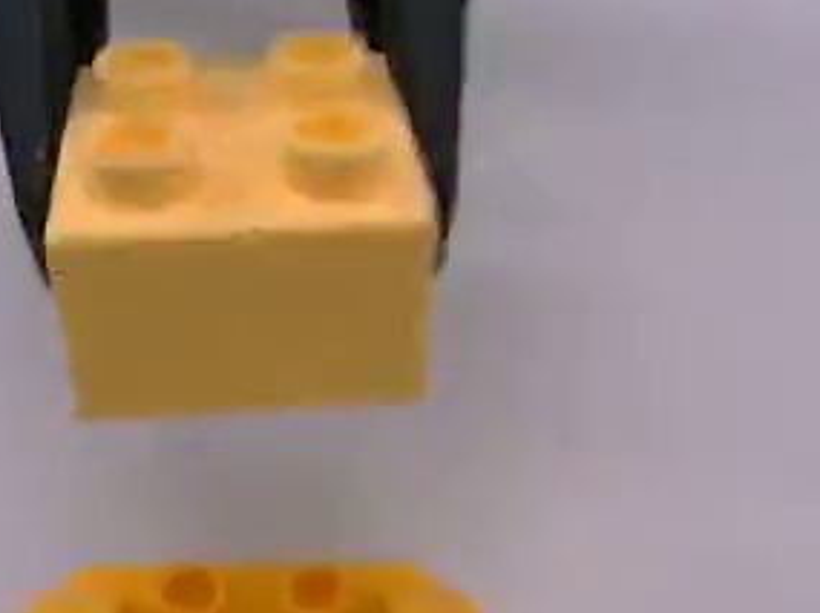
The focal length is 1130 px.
The breadth of the held block is about 33 millimeters.
